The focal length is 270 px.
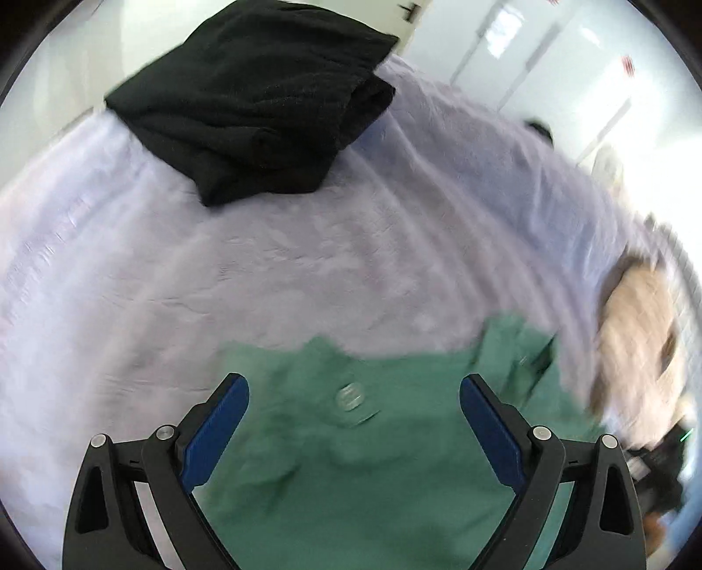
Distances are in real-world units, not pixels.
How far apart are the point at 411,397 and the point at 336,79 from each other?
0.298m

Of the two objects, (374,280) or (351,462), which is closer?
(351,462)

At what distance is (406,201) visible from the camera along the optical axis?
30.2 centimetres

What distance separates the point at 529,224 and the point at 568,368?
9.73 inches

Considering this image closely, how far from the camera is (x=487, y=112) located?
35.9cm

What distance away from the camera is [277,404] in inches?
5.79

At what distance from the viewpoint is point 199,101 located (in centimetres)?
20.9

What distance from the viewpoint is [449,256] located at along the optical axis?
0.281 m

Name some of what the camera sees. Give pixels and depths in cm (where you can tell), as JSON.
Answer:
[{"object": "green garment", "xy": [363, 460], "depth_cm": 14.7}, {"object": "clear button", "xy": [349, 397]}, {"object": "lilac fleece blanket", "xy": [272, 263], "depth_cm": 21.5}, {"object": "folded black garment", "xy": [259, 101], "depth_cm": 21.0}]

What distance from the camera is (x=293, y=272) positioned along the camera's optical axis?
21.7cm

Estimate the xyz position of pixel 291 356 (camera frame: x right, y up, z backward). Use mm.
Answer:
(-35, -39, -165)

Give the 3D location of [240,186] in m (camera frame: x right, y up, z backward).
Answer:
(-0.102, 0.103, -0.229)

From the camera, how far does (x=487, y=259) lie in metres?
0.300

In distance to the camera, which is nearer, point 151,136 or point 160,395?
point 160,395

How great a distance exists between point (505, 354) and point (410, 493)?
16.6 cm

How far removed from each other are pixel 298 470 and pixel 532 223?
483 millimetres

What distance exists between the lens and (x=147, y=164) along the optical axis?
220 millimetres
